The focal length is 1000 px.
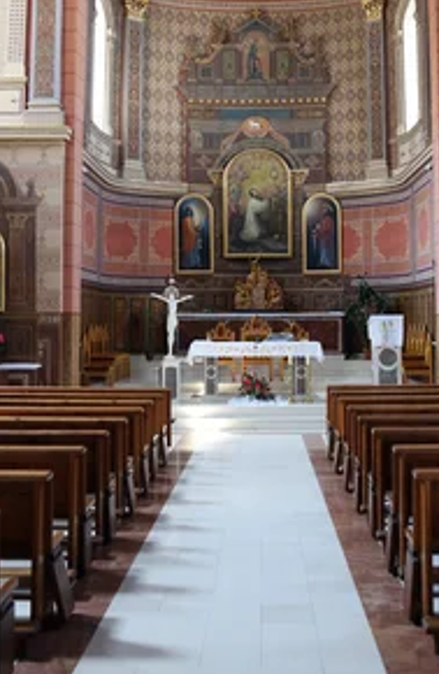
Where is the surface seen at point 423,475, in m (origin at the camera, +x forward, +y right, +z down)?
(5.55, 1.11, 0.74)

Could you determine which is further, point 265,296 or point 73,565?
point 265,296

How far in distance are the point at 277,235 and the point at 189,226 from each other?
2482 mm

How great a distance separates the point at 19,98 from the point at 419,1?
33.4ft

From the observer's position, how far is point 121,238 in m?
26.7

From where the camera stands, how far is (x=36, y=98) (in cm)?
1978

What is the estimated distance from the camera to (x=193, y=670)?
5.35 metres

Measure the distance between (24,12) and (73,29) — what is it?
1.05m

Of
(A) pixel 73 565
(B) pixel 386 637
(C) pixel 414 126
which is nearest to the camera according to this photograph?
(B) pixel 386 637

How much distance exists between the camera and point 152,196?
90.4 ft

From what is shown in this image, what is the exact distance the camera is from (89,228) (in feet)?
79.2

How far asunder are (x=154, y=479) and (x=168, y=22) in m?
19.9

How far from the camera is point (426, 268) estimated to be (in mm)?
23594

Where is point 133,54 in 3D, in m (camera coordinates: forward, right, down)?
(27.30, -2.41, -7.84)

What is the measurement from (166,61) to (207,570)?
75.1 ft

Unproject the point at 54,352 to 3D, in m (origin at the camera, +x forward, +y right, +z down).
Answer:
(19.59, -3.16, 0.26)

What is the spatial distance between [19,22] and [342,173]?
1114 centimetres

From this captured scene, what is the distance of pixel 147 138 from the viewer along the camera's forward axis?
27.9 metres

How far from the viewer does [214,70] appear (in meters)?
28.4

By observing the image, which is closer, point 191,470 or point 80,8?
point 191,470

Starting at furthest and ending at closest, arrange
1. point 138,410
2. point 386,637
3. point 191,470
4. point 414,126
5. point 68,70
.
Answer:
point 414,126, point 68,70, point 191,470, point 138,410, point 386,637

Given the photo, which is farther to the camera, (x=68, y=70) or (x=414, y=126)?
(x=414, y=126)

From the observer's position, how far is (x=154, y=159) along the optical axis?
28.0 metres
